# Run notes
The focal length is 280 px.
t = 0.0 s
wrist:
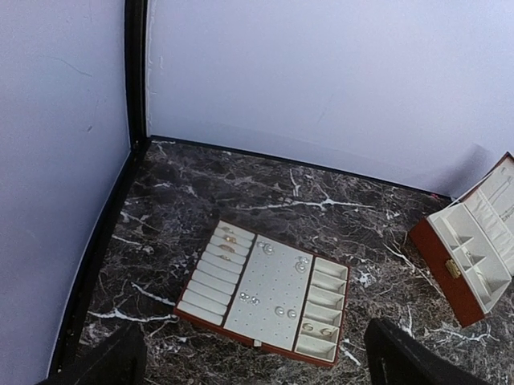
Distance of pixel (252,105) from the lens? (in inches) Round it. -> 20 inches
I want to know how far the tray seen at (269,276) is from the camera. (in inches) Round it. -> 14 inches
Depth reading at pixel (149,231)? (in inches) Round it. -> 15 inches
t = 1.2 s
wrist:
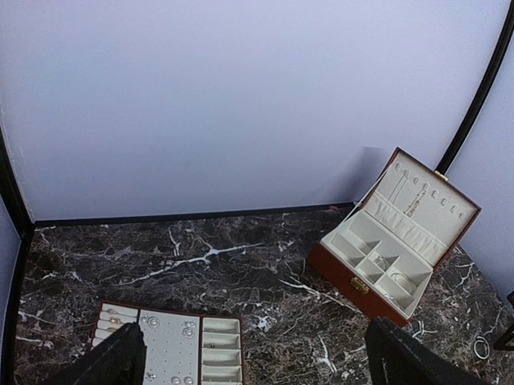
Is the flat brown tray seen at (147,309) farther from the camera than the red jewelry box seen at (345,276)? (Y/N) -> N
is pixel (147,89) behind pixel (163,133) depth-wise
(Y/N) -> N
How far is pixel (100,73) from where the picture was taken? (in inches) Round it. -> 13 inches
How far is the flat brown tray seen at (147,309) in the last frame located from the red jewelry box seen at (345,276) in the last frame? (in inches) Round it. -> 13 inches
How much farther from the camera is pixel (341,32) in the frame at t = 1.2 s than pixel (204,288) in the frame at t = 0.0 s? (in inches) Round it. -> 3 inches
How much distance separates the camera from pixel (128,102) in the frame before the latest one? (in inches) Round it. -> 18 inches
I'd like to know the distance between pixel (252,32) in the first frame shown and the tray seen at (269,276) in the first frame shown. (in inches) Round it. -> 15 inches
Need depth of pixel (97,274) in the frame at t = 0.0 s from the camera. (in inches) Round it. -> 13 inches
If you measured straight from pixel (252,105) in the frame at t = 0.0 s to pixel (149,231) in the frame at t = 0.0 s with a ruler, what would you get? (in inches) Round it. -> 11 inches
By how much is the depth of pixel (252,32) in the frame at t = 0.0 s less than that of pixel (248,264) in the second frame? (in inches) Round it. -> 4 inches
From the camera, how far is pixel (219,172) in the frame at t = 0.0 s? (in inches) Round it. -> 19 inches
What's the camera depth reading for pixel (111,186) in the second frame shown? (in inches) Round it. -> 19 inches
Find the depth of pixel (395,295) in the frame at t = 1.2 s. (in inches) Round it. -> 18 inches
